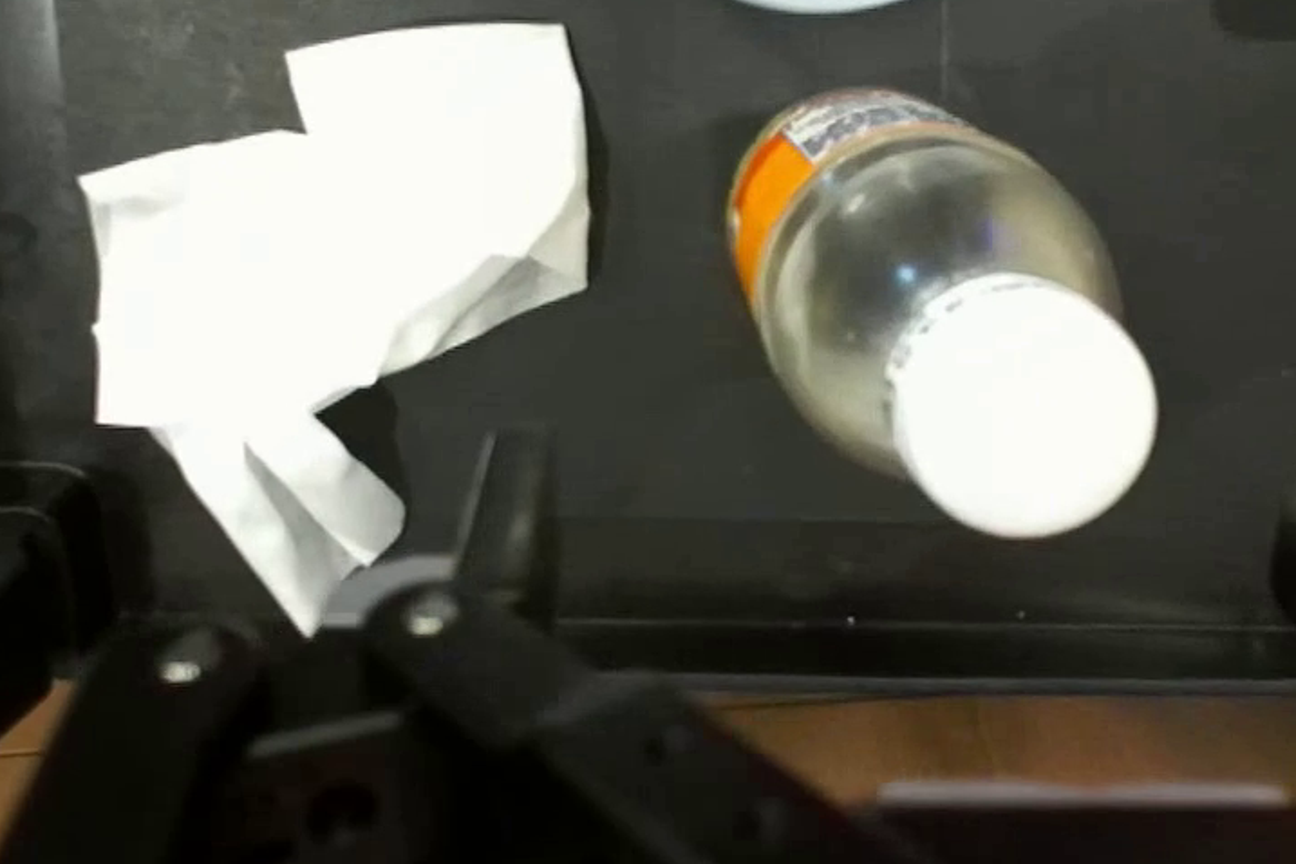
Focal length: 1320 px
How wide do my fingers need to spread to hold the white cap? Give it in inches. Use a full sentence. The estimated width of the white cap is 1.4 in.
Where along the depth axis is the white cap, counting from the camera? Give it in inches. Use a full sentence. Seen from the camera, the white cap lies at a depth of 6.9 in.
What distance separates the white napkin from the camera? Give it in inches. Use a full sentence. By my estimate, the white napkin is 12.1 in from the camera.
